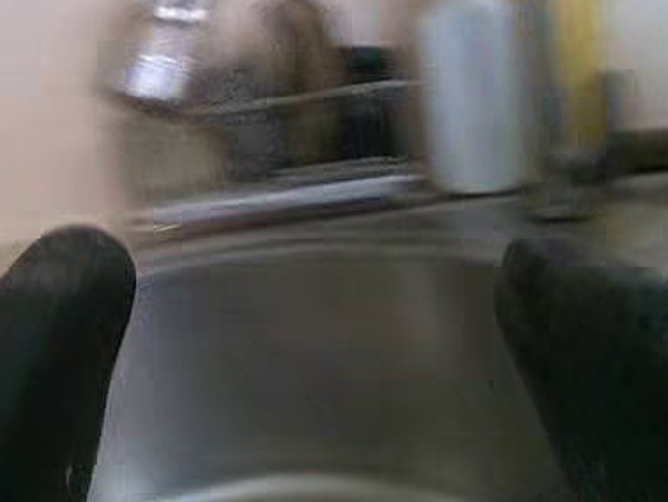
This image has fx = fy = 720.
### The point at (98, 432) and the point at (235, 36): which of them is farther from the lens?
point at (235, 36)

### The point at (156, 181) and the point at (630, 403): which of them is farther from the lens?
point at (156, 181)

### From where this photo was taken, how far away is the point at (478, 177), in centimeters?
47.9

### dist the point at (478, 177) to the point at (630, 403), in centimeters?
41.4

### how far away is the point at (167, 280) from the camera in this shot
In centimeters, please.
45.9

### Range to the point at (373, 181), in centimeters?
47.7

